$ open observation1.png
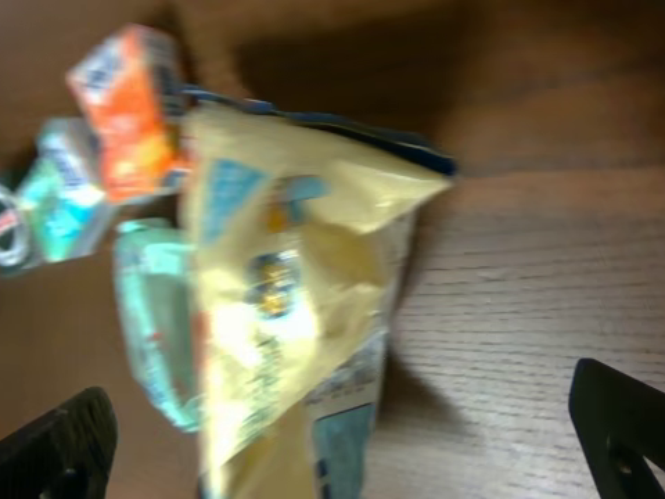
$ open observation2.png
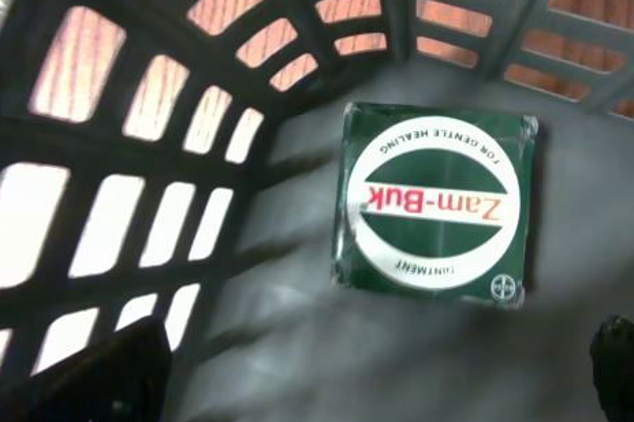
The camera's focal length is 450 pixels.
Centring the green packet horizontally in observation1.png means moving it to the right.
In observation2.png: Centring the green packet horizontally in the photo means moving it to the left.
